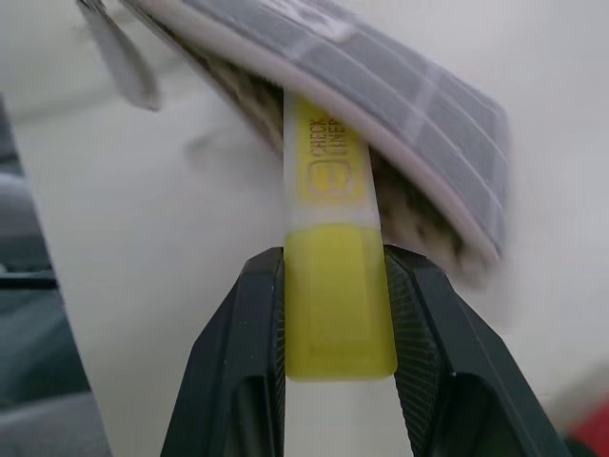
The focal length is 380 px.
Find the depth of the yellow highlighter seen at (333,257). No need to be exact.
~9 cm

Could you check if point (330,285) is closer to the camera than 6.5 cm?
nope

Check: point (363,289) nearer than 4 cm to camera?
nope

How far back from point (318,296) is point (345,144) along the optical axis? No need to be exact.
~2 cm

